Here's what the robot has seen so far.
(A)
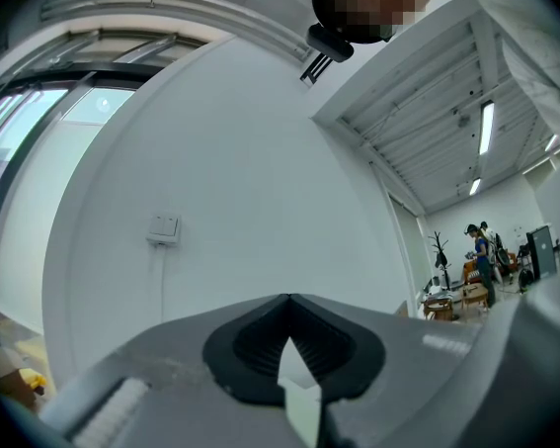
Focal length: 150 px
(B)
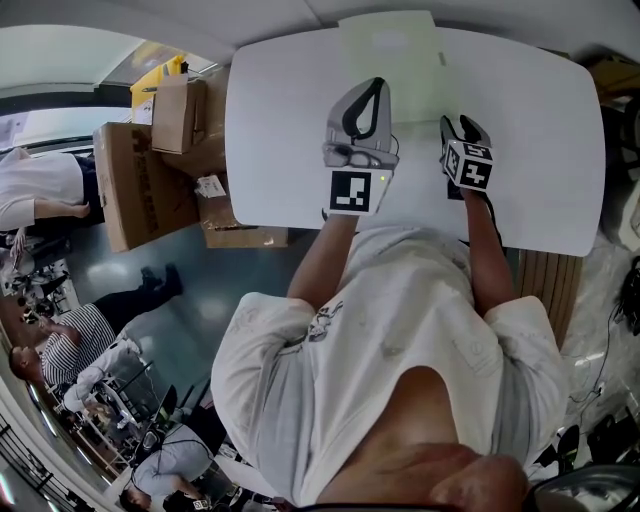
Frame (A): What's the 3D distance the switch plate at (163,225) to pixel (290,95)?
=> 1.582 meters
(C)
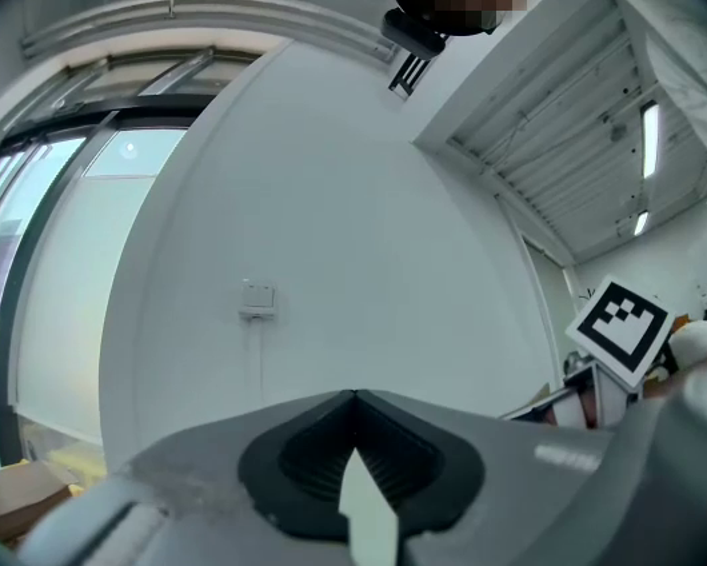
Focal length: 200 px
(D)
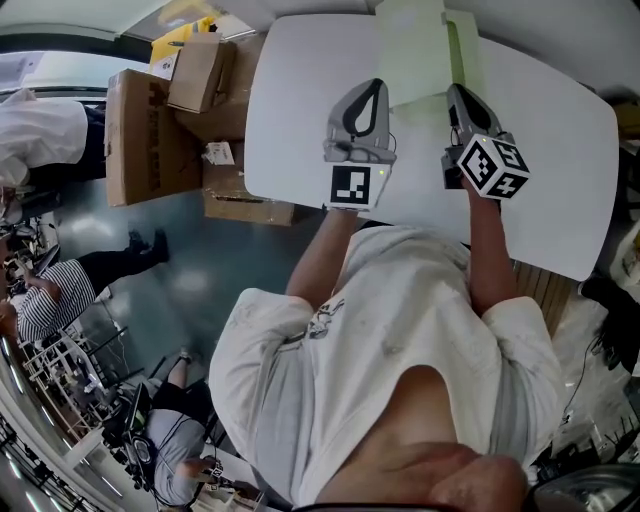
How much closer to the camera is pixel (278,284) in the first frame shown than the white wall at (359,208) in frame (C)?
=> 0.221 meters
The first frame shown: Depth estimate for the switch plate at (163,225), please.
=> 0.353 meters
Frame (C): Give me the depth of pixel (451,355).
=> 0.663 meters
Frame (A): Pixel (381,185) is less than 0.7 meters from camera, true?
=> no
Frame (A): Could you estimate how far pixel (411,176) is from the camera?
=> 2.352 meters
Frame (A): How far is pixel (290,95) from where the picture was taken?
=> 1.185 meters
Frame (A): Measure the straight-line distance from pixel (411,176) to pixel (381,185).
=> 1.637 meters
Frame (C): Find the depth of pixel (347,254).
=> 0.630 meters
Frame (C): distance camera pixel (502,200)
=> 1.684 meters
